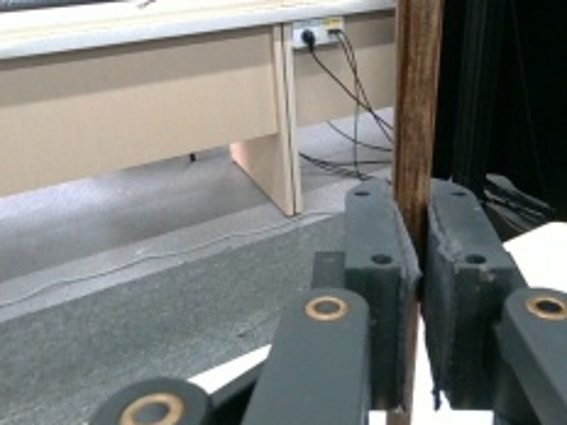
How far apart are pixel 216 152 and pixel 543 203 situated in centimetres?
144.5

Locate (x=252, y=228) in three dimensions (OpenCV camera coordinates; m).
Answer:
(-0.098, 0.053, 1.870)

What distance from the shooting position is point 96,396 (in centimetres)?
130.5

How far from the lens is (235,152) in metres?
2.301

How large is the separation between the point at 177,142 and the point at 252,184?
57.1cm

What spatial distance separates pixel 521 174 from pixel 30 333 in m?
1.427

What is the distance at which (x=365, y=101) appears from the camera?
1745 millimetres

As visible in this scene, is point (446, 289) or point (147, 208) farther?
point (147, 208)

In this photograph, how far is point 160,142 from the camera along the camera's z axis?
159.1 cm

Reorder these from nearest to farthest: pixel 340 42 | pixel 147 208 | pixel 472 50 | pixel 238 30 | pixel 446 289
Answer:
pixel 446 289
pixel 472 50
pixel 238 30
pixel 340 42
pixel 147 208

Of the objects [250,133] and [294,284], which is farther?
[250,133]

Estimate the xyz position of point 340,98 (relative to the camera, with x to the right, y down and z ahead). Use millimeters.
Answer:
(196, -383, 1762)

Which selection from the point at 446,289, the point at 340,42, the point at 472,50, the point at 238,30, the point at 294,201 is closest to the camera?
the point at 446,289

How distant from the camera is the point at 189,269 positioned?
1703 mm

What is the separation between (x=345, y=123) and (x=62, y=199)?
1244 millimetres

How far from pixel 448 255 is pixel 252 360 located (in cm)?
42.2

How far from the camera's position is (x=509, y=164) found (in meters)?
1.513

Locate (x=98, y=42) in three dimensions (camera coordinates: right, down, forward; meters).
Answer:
(-0.444, -0.417, 1.351)

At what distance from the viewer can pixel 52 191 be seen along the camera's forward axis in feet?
7.289

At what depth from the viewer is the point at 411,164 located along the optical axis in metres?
0.093

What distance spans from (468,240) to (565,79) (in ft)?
4.552

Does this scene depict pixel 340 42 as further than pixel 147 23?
Yes

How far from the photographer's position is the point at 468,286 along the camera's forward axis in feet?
0.250
